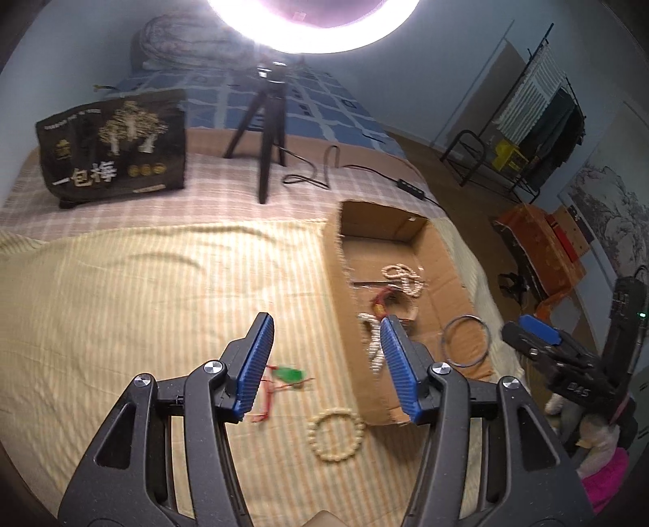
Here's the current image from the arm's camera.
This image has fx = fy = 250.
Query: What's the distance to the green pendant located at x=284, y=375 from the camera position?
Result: 223 mm.
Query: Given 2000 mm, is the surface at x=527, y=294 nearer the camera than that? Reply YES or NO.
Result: YES.
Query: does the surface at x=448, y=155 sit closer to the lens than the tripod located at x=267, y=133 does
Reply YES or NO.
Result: NO.
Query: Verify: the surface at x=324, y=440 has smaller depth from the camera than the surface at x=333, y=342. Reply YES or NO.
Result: YES.
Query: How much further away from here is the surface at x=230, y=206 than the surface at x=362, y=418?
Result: 112 mm.
